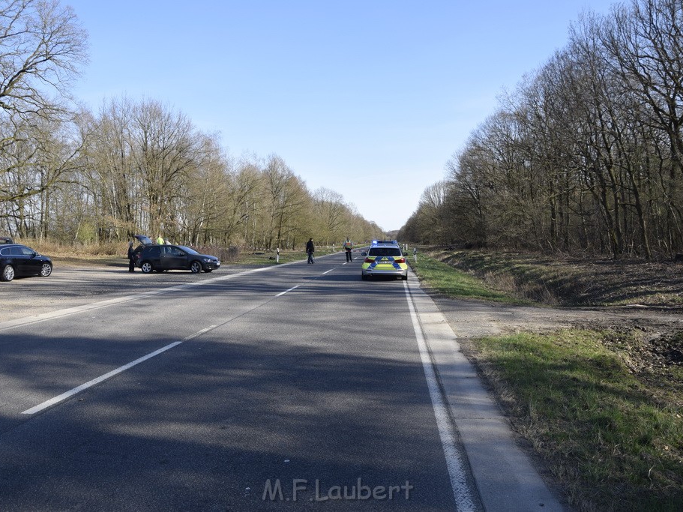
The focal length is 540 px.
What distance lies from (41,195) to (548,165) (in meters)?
45.2

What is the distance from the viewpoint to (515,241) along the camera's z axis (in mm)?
53258

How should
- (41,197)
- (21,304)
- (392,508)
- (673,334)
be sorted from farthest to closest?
(41,197) > (21,304) > (673,334) > (392,508)

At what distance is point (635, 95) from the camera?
25341 mm

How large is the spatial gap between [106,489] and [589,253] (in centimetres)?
3959

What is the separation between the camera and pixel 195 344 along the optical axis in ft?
30.0

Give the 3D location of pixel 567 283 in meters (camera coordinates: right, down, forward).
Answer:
(10.07, 1.24, 24.19)

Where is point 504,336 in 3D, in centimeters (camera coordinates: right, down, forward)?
(299, 147, 998)

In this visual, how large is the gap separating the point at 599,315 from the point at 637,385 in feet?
21.6

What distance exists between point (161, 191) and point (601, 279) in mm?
39384

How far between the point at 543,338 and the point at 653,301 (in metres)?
8.04

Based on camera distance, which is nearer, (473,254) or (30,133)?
(30,133)

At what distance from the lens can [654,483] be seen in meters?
3.90

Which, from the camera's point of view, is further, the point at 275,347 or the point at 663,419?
the point at 275,347

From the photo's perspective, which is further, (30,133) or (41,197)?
(41,197)

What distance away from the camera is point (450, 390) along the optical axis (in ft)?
21.4

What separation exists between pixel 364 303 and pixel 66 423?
10.6 meters

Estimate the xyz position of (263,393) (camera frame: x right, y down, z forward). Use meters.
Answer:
(-0.90, 1.60, 6.26)

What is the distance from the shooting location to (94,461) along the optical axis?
4.32 metres

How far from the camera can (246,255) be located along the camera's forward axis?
54085 mm

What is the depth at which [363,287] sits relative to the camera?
66.8 ft

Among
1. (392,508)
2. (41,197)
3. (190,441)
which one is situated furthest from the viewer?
(41,197)

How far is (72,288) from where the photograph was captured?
19.5 metres
